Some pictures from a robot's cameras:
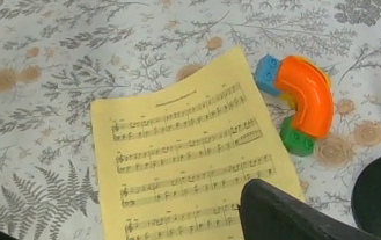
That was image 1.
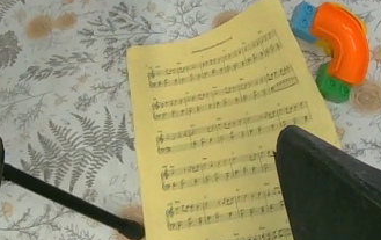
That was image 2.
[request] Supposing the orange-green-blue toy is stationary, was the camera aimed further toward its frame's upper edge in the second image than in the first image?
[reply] No.
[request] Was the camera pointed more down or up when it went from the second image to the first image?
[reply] Up.
